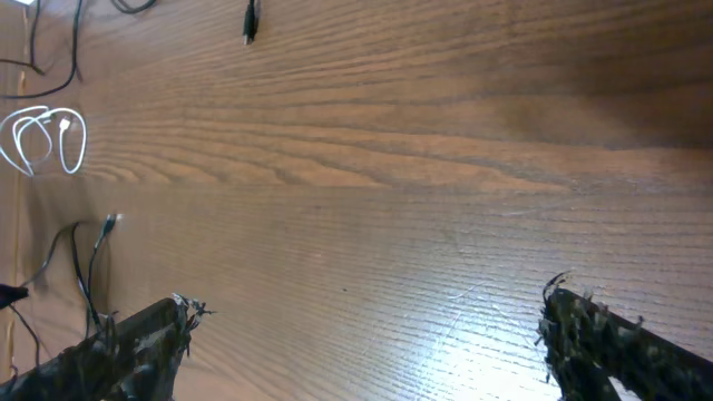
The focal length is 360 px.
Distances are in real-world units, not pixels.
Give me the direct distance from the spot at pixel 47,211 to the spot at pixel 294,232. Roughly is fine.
approximately 60cm
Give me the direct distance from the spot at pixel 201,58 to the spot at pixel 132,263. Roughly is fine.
approximately 27cm
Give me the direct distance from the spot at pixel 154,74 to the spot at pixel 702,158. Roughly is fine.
approximately 48cm
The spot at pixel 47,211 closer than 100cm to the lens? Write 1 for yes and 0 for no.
1
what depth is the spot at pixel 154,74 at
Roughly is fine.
approximately 42cm
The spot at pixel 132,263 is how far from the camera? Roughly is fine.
approximately 45cm
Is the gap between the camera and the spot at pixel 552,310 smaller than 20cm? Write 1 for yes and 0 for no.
1
